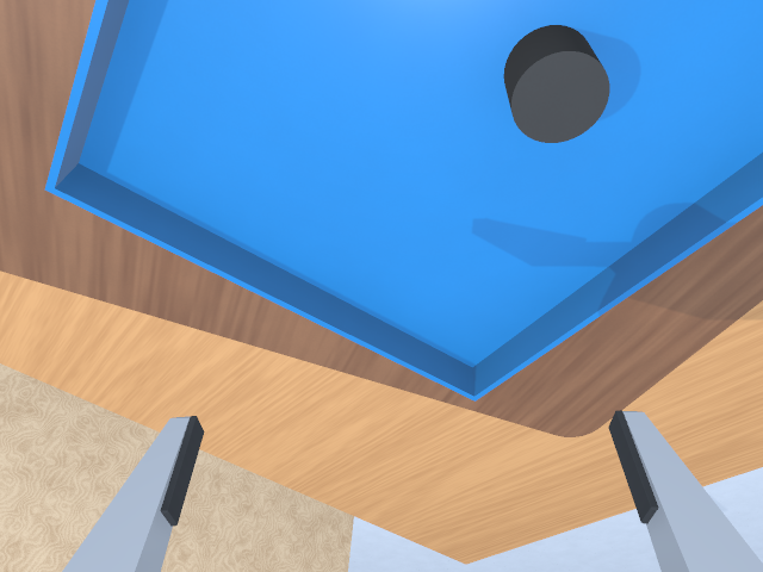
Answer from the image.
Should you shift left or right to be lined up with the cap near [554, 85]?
right
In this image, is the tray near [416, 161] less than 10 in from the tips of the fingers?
yes
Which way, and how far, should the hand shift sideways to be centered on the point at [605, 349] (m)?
0.11 m right
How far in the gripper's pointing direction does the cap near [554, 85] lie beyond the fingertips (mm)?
86 mm
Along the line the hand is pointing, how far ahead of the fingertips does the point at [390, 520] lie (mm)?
116 mm
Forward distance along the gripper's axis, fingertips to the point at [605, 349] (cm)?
11 cm
